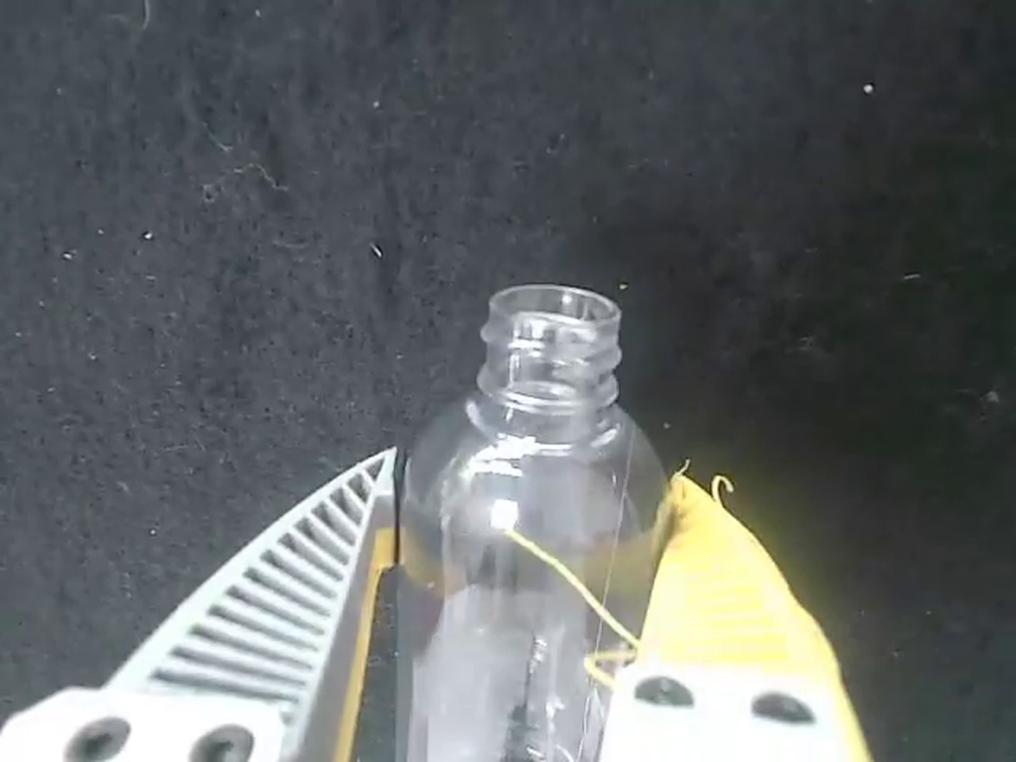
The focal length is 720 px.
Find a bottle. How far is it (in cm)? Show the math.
Pixel: (534, 484)
Endpoints: (400, 523), (667, 523)
Apparent span = 667 - 400 = 267 px
True span ≈ 4.0 cm
Distance = focal length * true span / apparent span = 720 * 4.0 / 267 = 10.8 cm
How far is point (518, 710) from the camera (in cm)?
10.1
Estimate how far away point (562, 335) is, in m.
0.098
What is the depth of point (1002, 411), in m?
0.120
